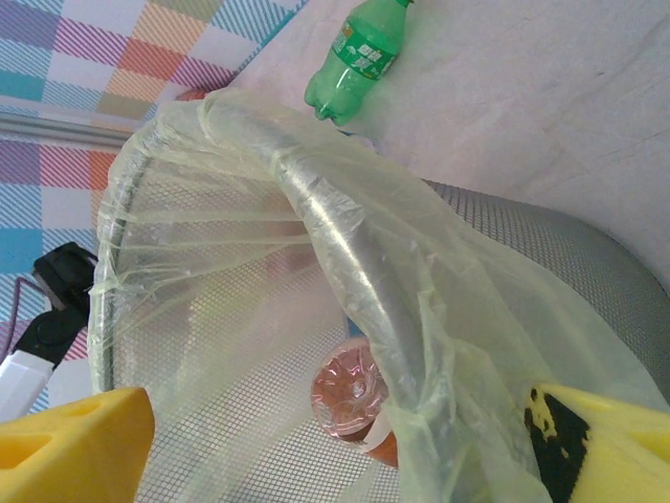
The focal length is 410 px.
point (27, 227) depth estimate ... 0.787 meters
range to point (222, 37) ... 0.635 meters
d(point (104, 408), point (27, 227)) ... 0.895 meters
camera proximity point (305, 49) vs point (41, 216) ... point (305, 49)
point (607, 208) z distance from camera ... 0.288 meters
